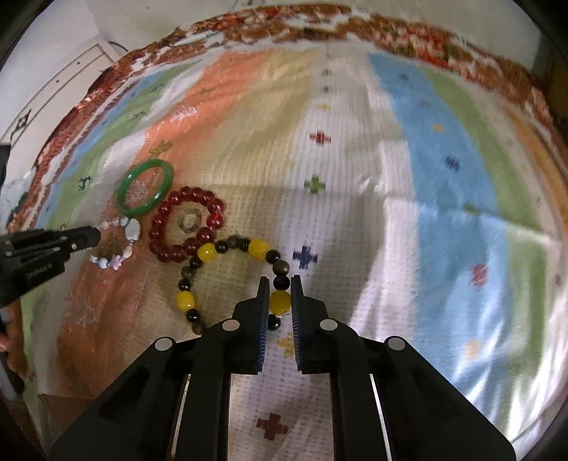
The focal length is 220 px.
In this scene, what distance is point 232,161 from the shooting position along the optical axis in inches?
7.44

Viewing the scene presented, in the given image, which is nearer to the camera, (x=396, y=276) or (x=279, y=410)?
(x=279, y=410)

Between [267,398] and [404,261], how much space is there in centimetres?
12.5

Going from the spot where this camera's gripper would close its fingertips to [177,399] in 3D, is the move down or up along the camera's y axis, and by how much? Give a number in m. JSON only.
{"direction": "down", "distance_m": 0.018}

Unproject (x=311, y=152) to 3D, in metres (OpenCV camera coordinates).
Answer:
(0.025, -0.070, 0.181)

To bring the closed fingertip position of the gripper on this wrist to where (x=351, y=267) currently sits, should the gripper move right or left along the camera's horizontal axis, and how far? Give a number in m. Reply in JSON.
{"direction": "right", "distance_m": 0.043}

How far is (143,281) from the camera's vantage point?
146 millimetres

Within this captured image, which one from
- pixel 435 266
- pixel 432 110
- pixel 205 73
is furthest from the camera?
pixel 205 73

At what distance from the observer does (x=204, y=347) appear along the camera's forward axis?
0.06 m

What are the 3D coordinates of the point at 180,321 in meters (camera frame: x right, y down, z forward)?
(-0.071, 0.062, 0.130)

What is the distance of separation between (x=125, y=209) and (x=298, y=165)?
0.597 feet

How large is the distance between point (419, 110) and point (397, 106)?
0.114 ft

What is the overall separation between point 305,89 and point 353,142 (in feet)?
0.42

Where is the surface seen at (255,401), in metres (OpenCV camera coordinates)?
(-0.017, 0.103, 0.103)

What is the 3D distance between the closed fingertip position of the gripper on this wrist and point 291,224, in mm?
48

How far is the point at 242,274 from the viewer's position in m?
0.14

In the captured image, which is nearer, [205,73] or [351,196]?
[351,196]

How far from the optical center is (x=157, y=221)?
16.9cm

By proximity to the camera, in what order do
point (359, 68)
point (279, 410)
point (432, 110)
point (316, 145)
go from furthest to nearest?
point (359, 68) → point (432, 110) → point (316, 145) → point (279, 410)

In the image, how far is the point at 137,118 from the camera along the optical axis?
0.920 feet

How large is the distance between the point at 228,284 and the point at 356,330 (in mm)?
87

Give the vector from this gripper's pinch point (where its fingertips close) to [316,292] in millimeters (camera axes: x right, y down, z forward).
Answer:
(20, 0, 1)

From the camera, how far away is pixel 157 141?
0.760 feet

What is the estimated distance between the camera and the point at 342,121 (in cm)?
19.8

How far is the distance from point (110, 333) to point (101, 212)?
14.3cm

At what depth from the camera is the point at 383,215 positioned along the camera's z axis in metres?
0.14

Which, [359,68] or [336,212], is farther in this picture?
[359,68]
